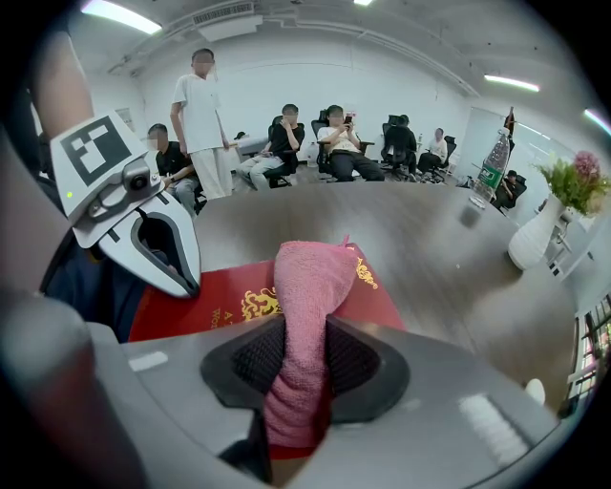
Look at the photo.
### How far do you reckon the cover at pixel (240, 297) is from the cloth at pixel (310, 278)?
7.7 cm

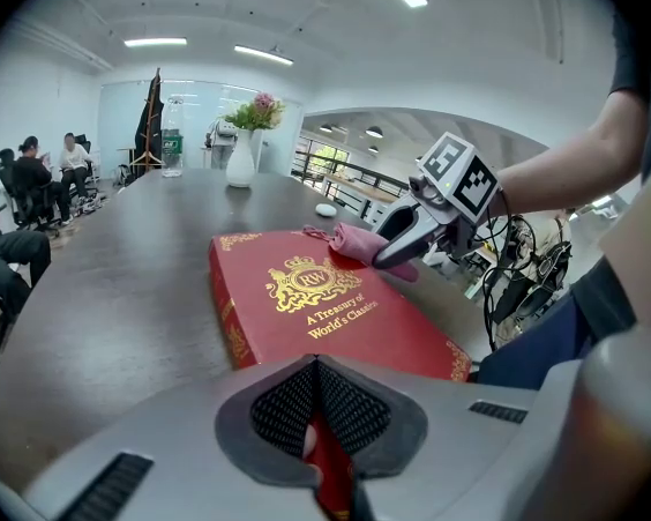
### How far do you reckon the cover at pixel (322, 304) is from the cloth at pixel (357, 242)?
10.7 cm

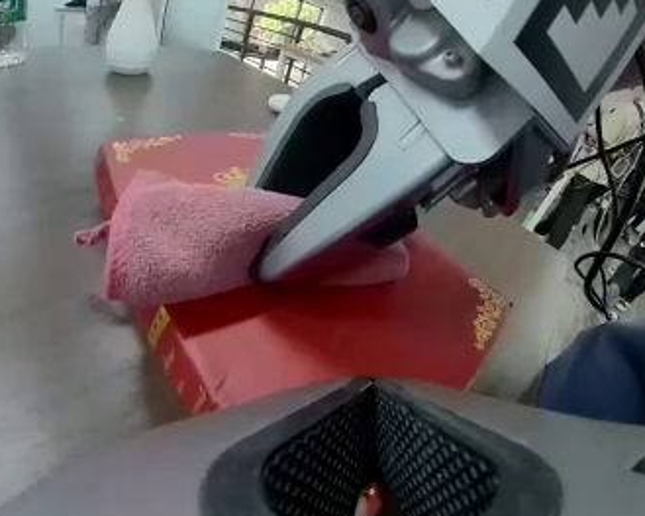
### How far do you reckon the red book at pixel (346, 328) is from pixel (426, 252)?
9.7 cm

